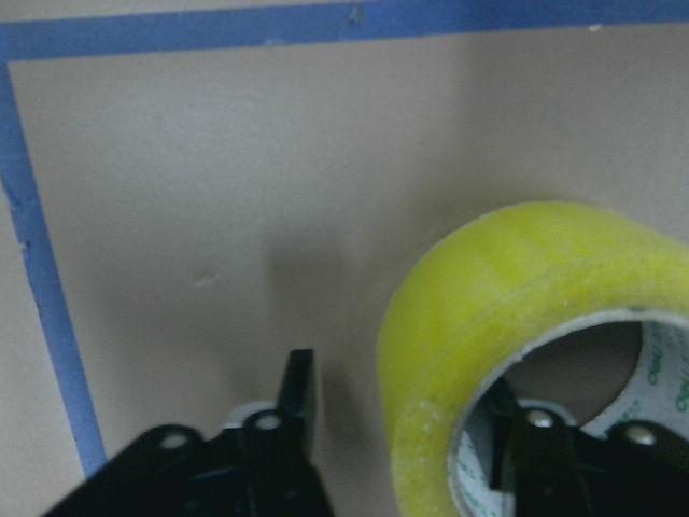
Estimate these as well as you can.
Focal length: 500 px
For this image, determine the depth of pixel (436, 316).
~5.1 inches.
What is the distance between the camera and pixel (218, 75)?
~5.7 inches.
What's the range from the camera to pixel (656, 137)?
~6.1 inches.
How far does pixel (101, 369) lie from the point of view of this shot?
~6.9 inches.
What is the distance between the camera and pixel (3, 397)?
~7.0 inches.
